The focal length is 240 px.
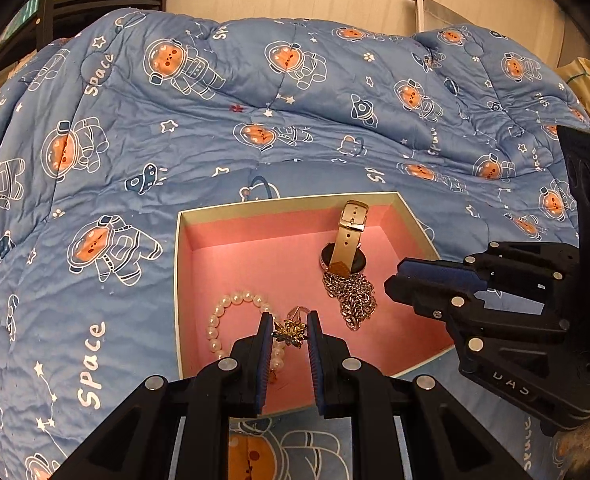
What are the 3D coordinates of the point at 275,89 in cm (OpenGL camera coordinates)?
(-2.9, 23.9, -33.1)

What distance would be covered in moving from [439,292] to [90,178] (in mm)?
379

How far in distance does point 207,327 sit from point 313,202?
13.0 cm

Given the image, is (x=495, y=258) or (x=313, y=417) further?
(x=313, y=417)

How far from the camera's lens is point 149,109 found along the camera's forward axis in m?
0.270

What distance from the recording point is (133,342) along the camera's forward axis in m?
0.142

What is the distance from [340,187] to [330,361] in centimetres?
20.1

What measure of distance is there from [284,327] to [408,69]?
0.525m

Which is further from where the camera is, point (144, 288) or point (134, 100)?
point (134, 100)

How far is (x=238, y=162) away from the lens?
0.300 m

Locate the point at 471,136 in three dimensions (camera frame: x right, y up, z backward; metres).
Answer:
(0.384, 0.233, -0.393)

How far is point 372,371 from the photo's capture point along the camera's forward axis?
0.234 ft

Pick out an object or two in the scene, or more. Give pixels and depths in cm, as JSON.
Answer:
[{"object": "blue quilt", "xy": [275, 119], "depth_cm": 36.1}]

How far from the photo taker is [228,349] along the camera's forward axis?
6.18 inches

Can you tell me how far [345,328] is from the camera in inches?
7.06

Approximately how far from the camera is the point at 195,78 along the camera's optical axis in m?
0.283

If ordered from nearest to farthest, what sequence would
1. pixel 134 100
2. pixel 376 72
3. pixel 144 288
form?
1. pixel 144 288
2. pixel 134 100
3. pixel 376 72

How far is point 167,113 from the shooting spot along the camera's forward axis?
289 millimetres
